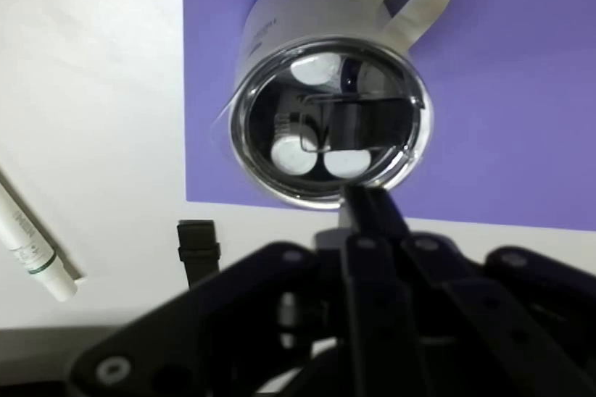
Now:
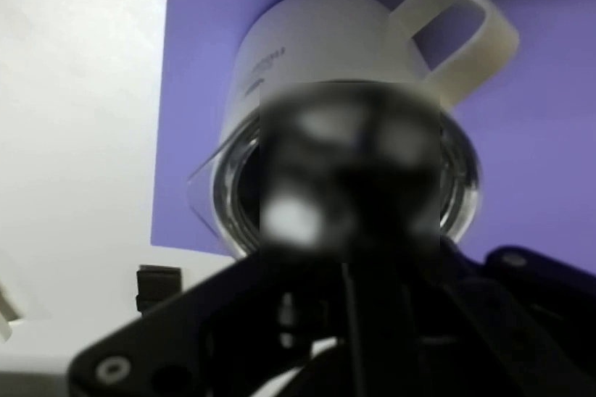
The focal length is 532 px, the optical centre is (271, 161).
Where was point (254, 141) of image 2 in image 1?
[258, 86]
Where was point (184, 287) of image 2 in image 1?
[218, 237]
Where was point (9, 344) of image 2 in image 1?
[76, 299]
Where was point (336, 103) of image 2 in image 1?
[318, 54]
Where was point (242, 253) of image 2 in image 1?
[258, 179]
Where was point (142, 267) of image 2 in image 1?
[181, 222]
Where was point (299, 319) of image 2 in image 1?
on the gripper
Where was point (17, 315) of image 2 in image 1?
[80, 274]
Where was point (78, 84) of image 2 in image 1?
[117, 68]
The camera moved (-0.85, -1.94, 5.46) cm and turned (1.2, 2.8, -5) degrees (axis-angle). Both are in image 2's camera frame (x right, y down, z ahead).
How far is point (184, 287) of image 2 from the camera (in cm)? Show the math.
In image 1: (218, 237)
Lens distortion: small
Corrected for the turn = (218, 237) rotated by (-1.2, -2.8, 5) degrees = (184, 243)
Shift in y = 243 - 287 = -44 px
Pixels from centre = 243 - 161 = 82 px
Depth = (focal length · move down - pixels from centre · move ahead) / shift = (532 · (-1.94) - 82 · 5.46) / (-44) = (-1032.08 - 447.72) / (-44) = -1479.8 / (-44) = 33.6 cm
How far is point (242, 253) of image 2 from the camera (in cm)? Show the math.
In image 1: (258, 179)
Lens distortion: small
Corrected for the turn = (258, 179) rotated by (-1.2, -2.8, 5) degrees = (230, 188)
Shift in y = 188 - 253 = -65 px
Pixels from centre = 188 - 161 = 27 px
Depth = (focal length · move down - pixels from centre · move ahead) / shift = (532 · (-1.94) - 27 · 5.46) / (-65) = (-1032.08 - 147.42) / (-65) = -1179.5 / (-65) = 18.1 cm
